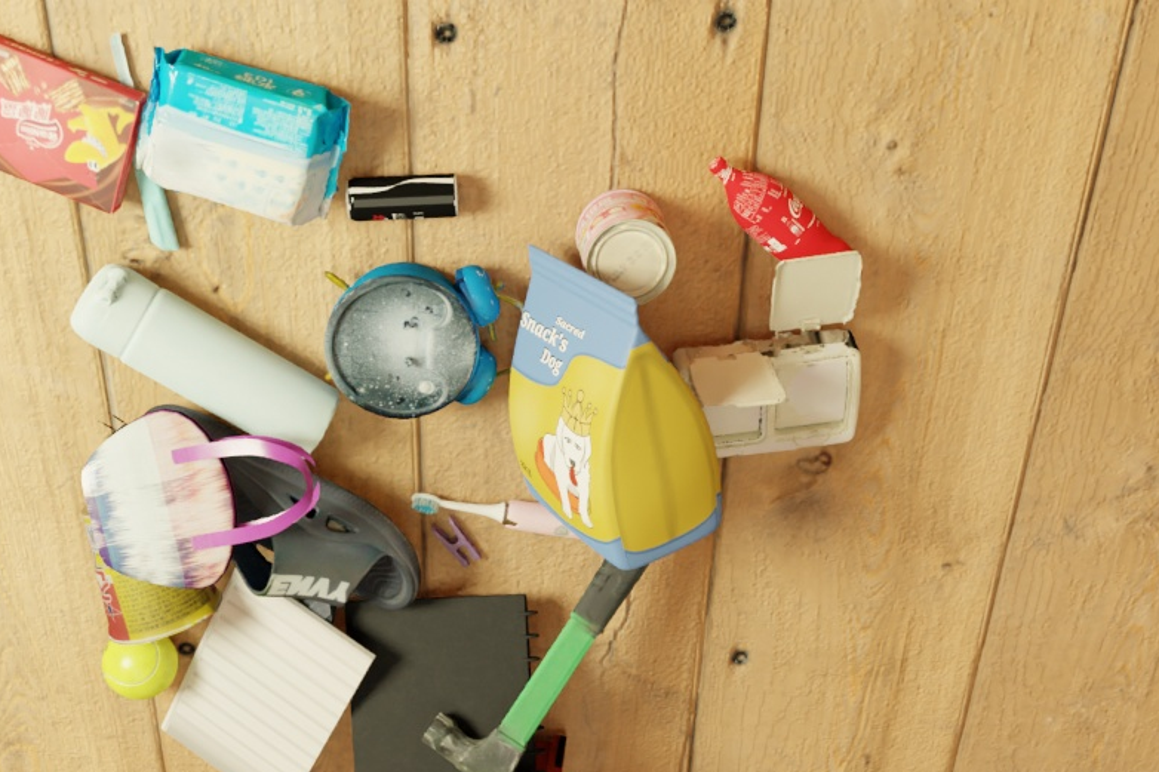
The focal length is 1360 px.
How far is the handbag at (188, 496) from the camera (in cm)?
102.8
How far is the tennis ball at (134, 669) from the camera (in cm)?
119.7
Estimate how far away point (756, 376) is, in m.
0.975
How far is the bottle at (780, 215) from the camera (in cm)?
100.2
